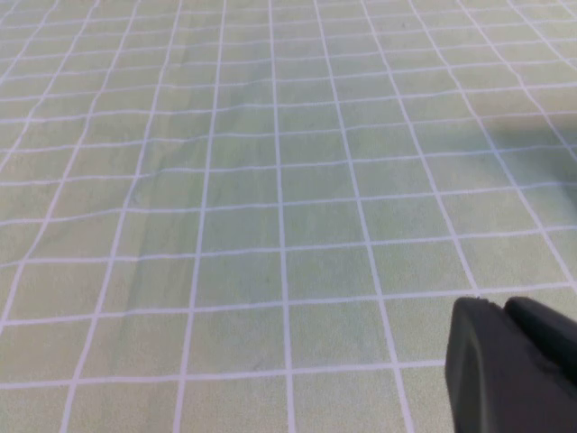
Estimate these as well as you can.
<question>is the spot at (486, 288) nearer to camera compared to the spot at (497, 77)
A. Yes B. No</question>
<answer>A</answer>
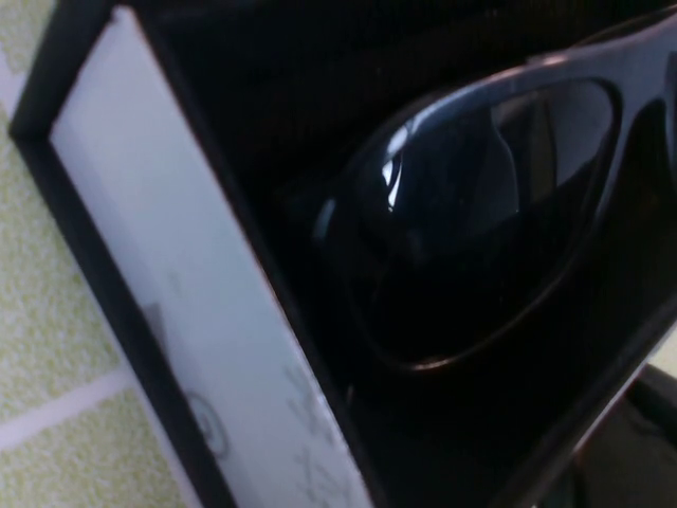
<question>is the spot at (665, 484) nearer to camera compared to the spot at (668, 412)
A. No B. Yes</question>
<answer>B</answer>
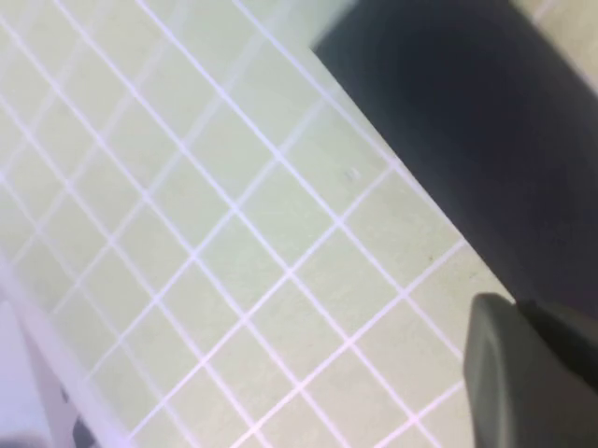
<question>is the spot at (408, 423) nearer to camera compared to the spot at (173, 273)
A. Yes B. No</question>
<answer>A</answer>
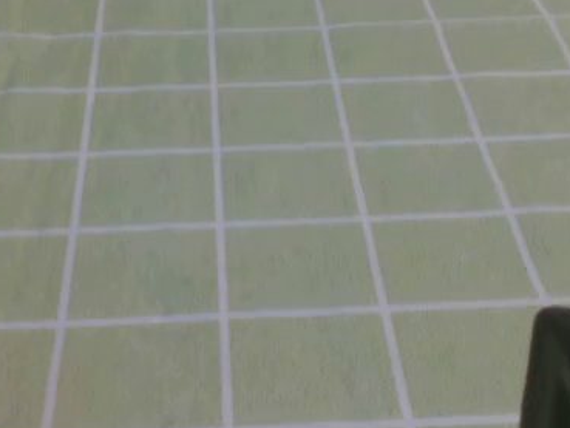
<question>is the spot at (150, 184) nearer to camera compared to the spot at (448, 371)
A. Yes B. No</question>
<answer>B</answer>
